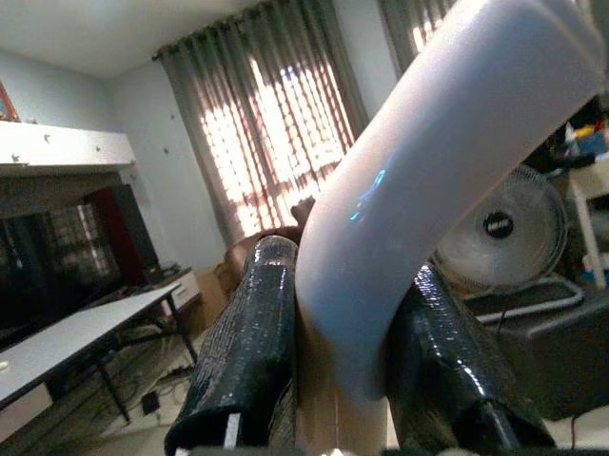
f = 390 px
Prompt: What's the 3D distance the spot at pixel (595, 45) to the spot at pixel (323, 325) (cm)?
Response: 8 centimetres.

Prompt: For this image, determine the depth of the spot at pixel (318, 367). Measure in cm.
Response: 7 centimetres.

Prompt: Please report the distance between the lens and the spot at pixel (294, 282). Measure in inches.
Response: 3 inches.

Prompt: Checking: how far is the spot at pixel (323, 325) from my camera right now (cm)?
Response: 7 centimetres.

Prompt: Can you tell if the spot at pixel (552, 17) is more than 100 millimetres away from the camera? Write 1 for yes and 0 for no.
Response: 0

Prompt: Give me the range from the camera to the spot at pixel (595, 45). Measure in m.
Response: 0.08 metres.

